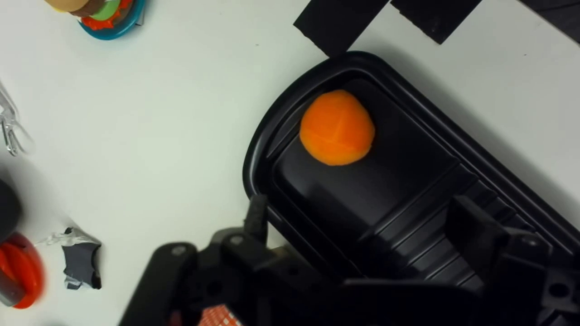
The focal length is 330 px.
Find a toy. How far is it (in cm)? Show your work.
Position in the image: (338, 128)
Opposite edges: (311, 104), (364, 157)
Size in pixels = sqrt((364 - 311)^2 + (157 - 104)^2) = 75 px
Physical size: about 5.7 cm
Distance = focal length * physical size / size in pixels = 330 * 5.7 / 75 = 25.1 cm
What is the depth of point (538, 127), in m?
0.242
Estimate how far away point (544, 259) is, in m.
0.104
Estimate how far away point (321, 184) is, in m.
0.295
